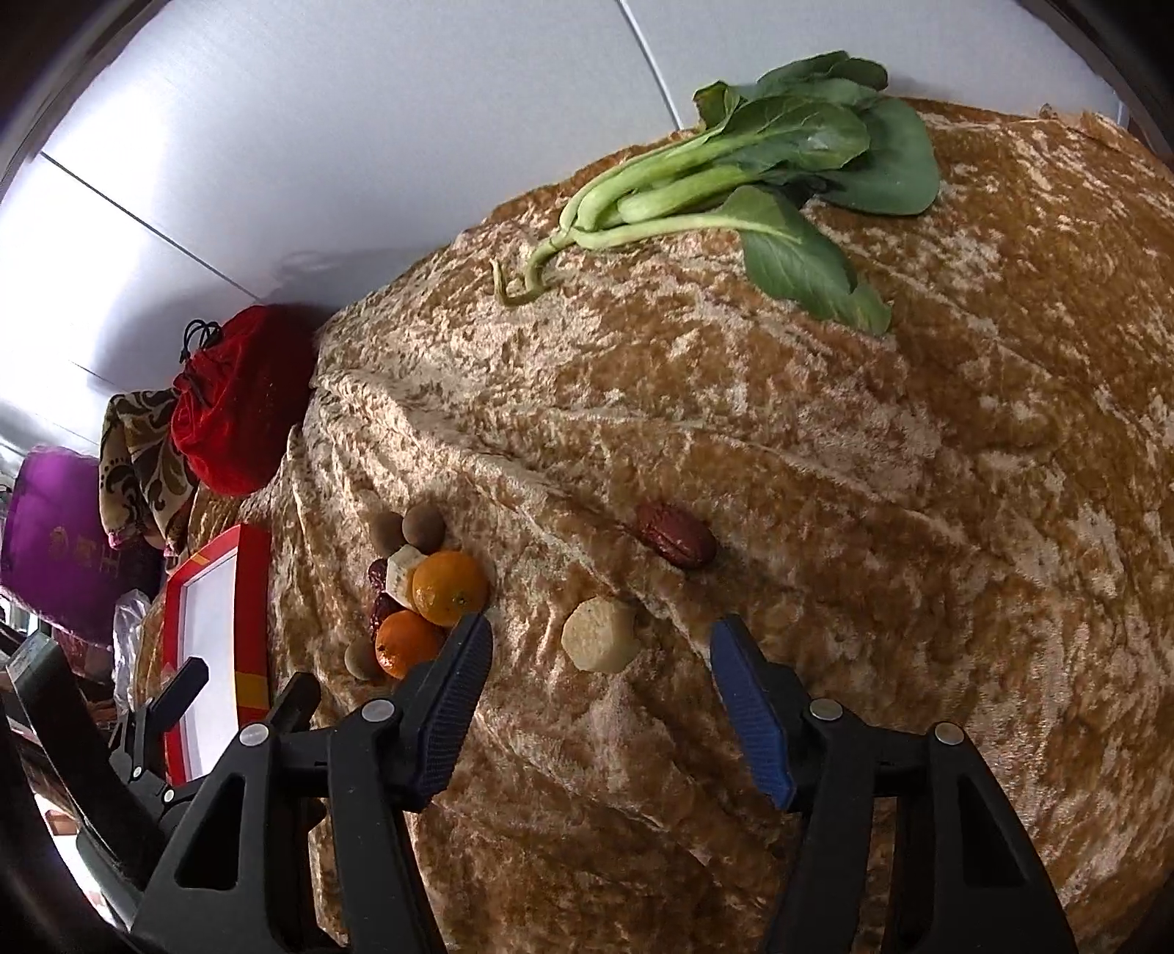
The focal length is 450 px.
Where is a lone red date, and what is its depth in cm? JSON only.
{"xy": [676, 544], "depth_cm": 15.3}
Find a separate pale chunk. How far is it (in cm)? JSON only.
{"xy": [599, 644], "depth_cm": 15.0}
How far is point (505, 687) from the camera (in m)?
0.175
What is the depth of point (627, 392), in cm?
18.4
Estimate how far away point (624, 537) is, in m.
0.163
